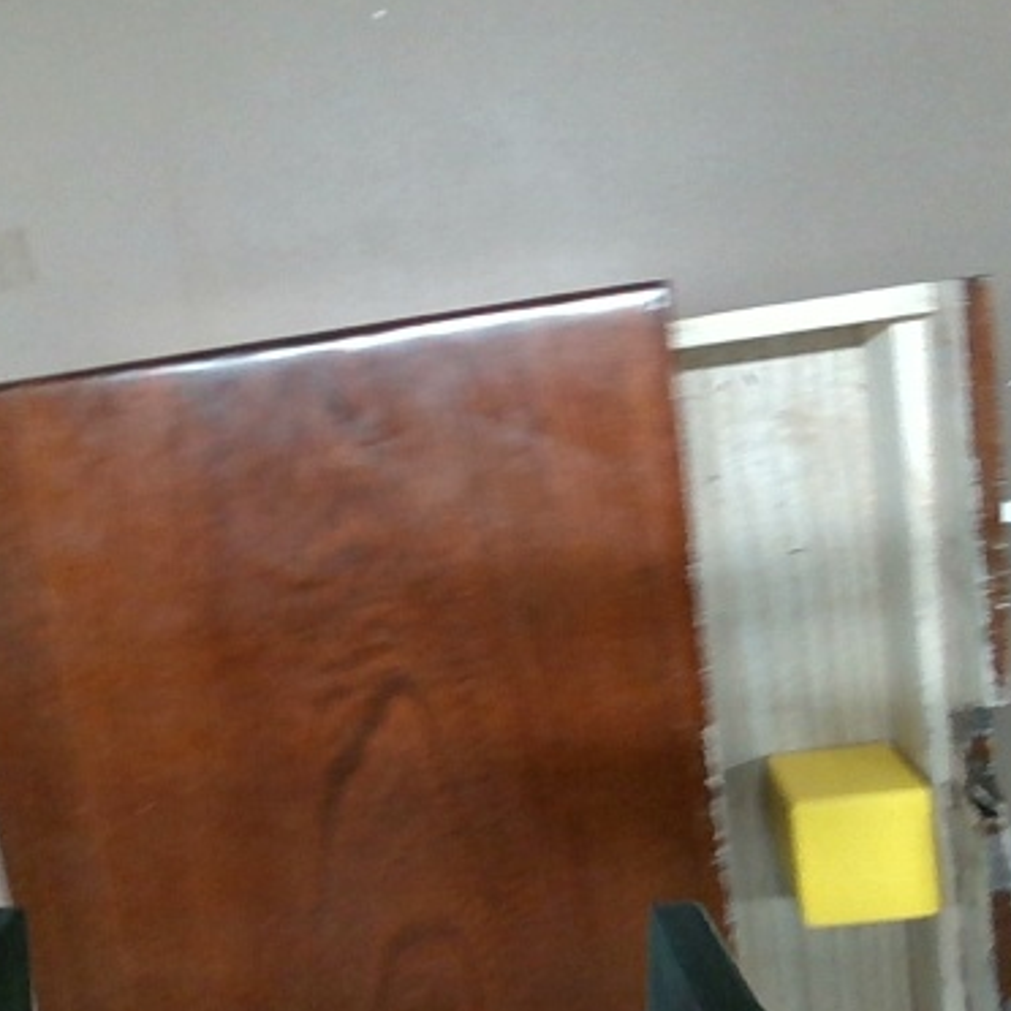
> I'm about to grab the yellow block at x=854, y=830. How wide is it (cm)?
around 5.2 cm
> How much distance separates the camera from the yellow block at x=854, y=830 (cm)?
around 37.4 cm
